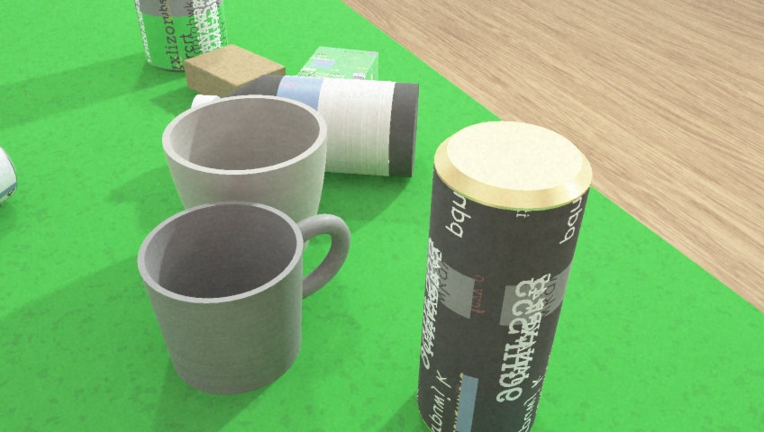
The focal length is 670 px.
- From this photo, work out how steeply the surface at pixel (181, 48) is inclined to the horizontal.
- Roughly 90 deg.
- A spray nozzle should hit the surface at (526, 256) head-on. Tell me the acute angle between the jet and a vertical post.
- Roughly 90 deg.
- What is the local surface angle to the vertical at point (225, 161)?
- Roughly 10 deg.
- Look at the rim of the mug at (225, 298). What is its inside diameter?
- Roughly 66 mm.
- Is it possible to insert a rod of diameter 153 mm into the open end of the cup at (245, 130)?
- No.
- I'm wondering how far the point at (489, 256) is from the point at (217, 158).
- Roughly 228 mm.
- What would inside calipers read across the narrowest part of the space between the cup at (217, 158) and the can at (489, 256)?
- Roughly 98 mm.
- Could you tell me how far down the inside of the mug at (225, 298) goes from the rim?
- Roughly 59 mm.
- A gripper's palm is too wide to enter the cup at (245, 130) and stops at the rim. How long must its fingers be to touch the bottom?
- Roughly 69 mm.
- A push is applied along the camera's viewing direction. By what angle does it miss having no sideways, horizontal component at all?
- Roughly 54 deg.
